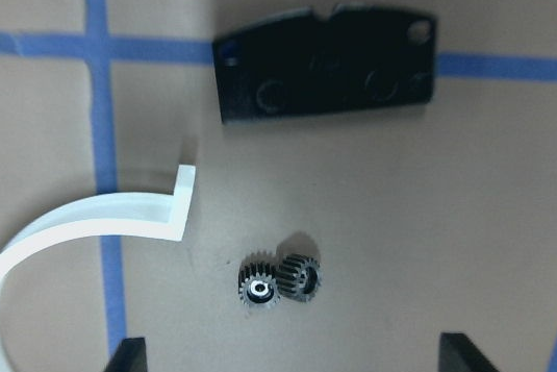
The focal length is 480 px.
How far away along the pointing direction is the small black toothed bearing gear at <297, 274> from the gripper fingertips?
Approximately 67 millimetres.
